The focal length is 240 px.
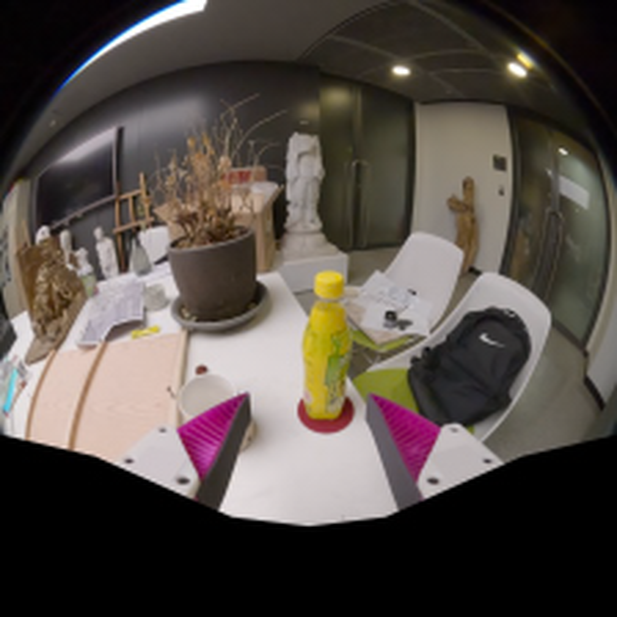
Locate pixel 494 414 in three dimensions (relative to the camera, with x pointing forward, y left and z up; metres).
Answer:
(0.557, -0.623, -0.359)

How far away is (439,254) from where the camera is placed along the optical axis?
1055 millimetres

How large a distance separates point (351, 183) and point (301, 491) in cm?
336.7

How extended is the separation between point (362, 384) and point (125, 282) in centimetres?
104.1

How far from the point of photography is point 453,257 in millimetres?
977

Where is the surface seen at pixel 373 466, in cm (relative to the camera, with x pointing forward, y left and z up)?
(27.3, -9.0, -22.2)

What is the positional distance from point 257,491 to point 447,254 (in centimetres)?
117.5

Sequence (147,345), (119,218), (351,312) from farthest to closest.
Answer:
1. (119,218)
2. (351,312)
3. (147,345)

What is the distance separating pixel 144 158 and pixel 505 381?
10.132 ft

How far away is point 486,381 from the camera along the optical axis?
21.32 inches

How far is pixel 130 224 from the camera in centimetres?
188.3

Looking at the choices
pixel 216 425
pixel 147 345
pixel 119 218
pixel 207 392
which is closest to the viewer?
pixel 216 425

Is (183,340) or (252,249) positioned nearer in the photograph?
(183,340)

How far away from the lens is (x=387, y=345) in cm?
91.5

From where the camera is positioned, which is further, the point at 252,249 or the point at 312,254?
the point at 312,254

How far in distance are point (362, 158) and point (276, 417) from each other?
3.39m

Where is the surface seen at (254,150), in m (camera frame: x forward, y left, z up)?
(2.142, 0.582, 1.697)

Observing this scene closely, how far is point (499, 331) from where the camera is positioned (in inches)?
23.57

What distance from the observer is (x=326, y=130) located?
2446 millimetres

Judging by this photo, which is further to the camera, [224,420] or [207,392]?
[207,392]

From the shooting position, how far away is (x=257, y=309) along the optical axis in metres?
0.57

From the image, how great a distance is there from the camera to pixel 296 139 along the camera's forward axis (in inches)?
71.98

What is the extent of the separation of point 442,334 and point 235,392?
2.736ft
